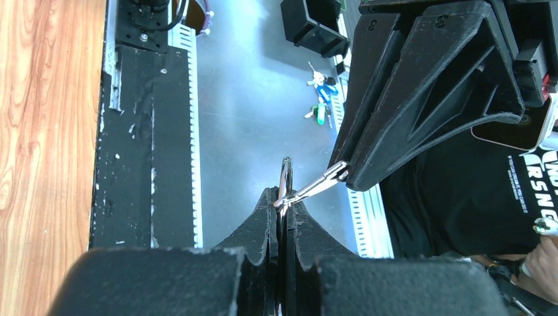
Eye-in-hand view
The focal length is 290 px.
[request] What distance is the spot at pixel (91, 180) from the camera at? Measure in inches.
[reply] about 13.1 inches
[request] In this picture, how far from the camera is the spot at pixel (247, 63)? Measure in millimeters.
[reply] about 546 millimeters
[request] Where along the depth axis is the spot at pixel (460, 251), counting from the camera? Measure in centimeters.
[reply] about 83.8 centimeters
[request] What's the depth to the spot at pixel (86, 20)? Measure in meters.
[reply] about 0.383 meters
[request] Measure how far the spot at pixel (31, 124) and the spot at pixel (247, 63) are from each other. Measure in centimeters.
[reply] about 34.6 centimeters
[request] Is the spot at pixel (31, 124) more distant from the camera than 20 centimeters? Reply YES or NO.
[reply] YES
